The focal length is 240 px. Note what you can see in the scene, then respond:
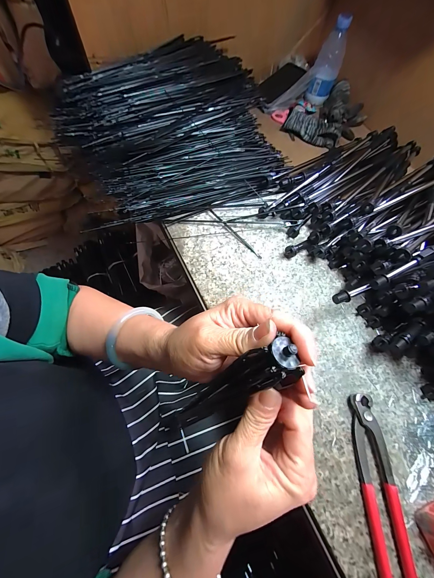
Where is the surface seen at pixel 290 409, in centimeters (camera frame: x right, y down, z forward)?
(5.0, 8.3, 16.3)

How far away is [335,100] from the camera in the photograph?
0.587 meters

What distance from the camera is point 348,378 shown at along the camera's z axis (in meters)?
0.323

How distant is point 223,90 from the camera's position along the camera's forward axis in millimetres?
461

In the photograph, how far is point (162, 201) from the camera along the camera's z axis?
1.369 ft

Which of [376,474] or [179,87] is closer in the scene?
[376,474]

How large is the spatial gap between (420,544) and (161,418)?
1.172ft

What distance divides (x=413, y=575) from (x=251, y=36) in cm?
90.5

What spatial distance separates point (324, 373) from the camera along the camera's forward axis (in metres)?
0.325

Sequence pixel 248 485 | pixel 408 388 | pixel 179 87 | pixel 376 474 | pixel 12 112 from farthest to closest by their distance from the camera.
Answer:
pixel 12 112, pixel 179 87, pixel 408 388, pixel 376 474, pixel 248 485

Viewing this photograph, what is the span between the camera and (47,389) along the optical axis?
22.5cm

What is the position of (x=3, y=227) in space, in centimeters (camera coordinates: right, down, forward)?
(-104.8, -30.1, 116.4)

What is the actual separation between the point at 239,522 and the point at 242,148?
525 millimetres

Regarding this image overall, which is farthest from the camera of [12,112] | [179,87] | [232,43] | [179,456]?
[12,112]

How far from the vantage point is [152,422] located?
40.2cm

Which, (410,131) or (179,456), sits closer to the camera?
(179,456)

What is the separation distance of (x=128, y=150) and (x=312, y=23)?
60.8 cm

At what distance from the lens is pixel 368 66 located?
0.551 metres

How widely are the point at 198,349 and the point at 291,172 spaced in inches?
17.41

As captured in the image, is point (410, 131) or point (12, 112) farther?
point (12, 112)

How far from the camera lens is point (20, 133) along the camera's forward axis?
85.2 cm

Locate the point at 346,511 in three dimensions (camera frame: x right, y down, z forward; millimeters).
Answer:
(143, 247, 263)

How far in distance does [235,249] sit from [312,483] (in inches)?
12.50
